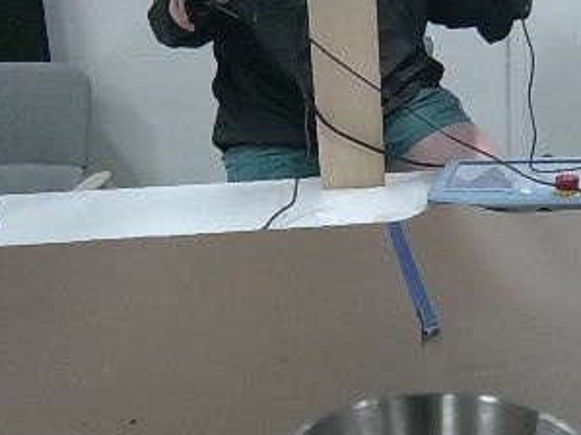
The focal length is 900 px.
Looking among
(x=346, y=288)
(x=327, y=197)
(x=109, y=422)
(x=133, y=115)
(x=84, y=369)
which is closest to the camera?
(x=109, y=422)

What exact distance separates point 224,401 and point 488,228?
316 millimetres

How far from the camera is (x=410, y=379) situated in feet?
1.41

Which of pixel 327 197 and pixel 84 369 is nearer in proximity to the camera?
pixel 84 369

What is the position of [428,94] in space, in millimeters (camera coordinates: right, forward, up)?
(255, 1675, 228)

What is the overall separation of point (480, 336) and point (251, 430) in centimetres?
14.5

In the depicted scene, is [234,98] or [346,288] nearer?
[346,288]

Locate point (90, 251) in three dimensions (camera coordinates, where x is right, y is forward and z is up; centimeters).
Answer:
(-14.7, 69.2, -2.6)

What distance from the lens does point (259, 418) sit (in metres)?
0.40

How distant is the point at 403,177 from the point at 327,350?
92.4cm

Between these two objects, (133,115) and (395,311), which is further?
(133,115)

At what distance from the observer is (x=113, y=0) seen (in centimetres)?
250.5

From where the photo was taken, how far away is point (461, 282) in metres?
0.56

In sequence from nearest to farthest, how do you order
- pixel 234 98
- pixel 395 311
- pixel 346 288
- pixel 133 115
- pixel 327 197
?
pixel 395 311, pixel 346 288, pixel 327 197, pixel 234 98, pixel 133 115

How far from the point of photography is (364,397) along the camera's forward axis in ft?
1.36

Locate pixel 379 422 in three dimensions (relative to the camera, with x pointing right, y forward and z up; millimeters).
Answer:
(14, 144, -33)

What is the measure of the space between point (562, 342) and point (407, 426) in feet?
1.09

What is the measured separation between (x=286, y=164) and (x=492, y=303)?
1.14 m

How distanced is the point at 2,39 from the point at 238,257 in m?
1.97

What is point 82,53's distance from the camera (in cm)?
254.3

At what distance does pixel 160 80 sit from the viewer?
2.56 meters

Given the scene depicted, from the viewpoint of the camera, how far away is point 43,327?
1.779 feet

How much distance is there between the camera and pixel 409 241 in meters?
0.65
